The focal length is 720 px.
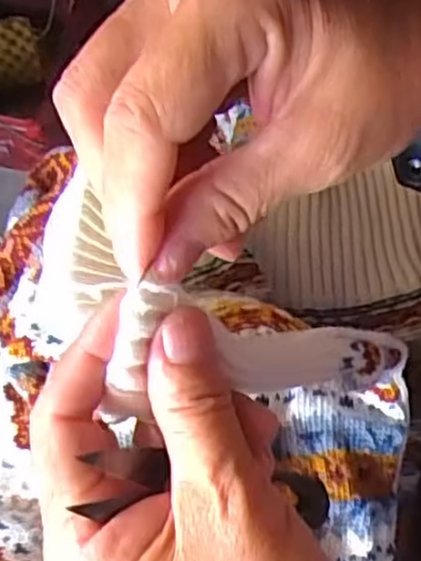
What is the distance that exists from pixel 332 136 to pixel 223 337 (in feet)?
0.211

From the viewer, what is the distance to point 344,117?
19.4cm

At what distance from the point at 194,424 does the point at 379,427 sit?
5.28 inches

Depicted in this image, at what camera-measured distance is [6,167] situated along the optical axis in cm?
81.7

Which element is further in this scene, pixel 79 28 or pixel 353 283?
pixel 79 28

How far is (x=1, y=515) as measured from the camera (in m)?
0.298

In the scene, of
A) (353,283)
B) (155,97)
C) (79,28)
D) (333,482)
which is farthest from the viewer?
(79,28)

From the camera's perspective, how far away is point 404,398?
0.987 feet

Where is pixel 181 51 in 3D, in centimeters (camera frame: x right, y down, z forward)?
(-0.6, -5.2, 17.3)

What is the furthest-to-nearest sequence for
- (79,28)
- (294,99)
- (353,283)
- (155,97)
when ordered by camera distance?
1. (79,28)
2. (353,283)
3. (294,99)
4. (155,97)

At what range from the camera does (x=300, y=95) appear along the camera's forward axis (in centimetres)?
19.3

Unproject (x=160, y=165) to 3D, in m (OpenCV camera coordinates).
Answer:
(-0.012, -0.027, 0.179)

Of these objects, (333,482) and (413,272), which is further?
(413,272)

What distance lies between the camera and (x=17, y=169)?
81.3 centimetres

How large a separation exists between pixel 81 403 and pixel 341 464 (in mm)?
138

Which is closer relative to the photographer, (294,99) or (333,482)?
(294,99)

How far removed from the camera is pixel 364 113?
0.196m

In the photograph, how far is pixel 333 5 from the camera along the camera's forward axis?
186mm

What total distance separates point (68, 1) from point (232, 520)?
75.1cm

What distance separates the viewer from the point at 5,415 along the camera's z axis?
1.034 ft

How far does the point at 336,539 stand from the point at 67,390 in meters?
0.153

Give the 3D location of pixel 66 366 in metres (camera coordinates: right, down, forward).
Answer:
(-0.040, 0.024, 0.197)
